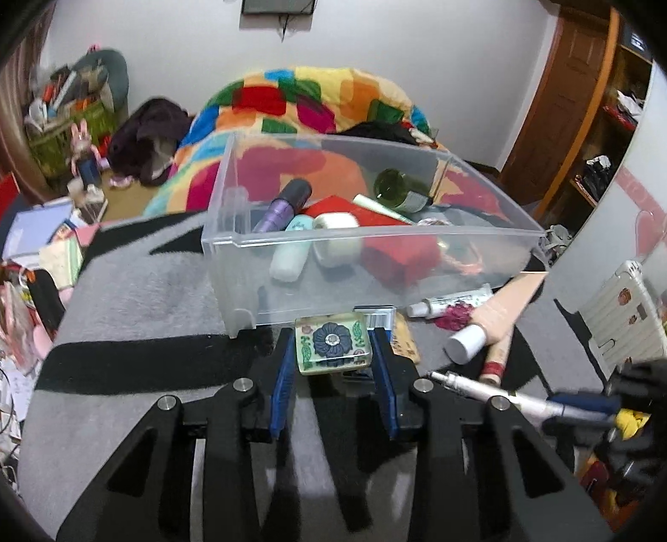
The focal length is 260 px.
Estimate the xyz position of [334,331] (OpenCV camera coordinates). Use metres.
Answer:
(0.000, 0.029, 0.123)

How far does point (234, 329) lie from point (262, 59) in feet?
5.455

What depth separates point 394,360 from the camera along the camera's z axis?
9.3 centimetres

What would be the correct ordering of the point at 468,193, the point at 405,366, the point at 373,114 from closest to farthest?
the point at 405,366, the point at 468,193, the point at 373,114

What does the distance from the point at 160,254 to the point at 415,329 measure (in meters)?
0.202

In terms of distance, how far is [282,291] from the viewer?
0.138 m

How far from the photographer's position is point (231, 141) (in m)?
0.189

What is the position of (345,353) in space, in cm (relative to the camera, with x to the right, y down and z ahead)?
(0.6, 3.7, 11.5)

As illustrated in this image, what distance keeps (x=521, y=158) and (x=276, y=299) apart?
250.4 cm

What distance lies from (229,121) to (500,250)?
26.78 inches

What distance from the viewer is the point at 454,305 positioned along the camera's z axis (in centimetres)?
17.4

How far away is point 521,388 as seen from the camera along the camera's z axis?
0.143 m

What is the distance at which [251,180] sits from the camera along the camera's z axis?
24.0 centimetres

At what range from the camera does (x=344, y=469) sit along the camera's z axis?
10.4cm

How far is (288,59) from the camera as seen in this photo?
45.96 inches

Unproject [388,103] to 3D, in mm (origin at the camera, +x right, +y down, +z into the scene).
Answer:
(188, -576, 749)

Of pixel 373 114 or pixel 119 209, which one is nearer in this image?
pixel 119 209

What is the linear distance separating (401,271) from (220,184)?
4.65 inches

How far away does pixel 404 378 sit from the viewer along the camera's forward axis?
0.081 m

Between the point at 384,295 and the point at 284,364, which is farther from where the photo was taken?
the point at 384,295

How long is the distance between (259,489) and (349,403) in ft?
0.227

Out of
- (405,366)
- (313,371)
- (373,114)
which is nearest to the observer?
(405,366)

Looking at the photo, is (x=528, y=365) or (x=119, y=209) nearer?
(x=528, y=365)
